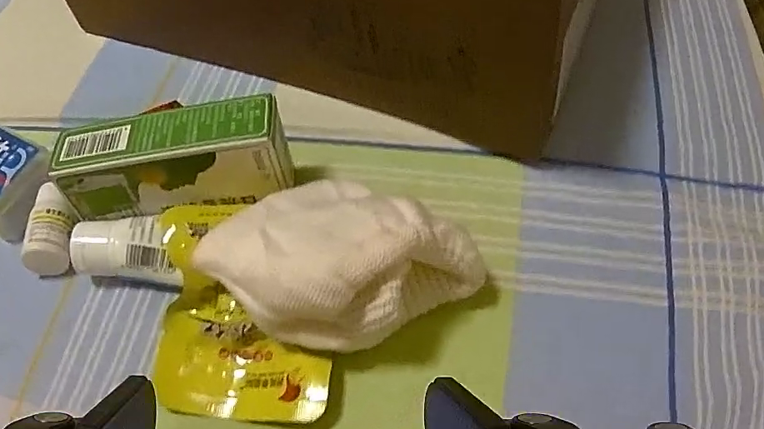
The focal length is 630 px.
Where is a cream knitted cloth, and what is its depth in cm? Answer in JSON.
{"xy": [331, 266], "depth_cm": 22.5}
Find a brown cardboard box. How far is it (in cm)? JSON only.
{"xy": [446, 18], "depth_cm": 24.7}
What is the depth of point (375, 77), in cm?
30.8
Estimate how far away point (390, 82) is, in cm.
30.5
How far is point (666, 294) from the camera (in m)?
0.246
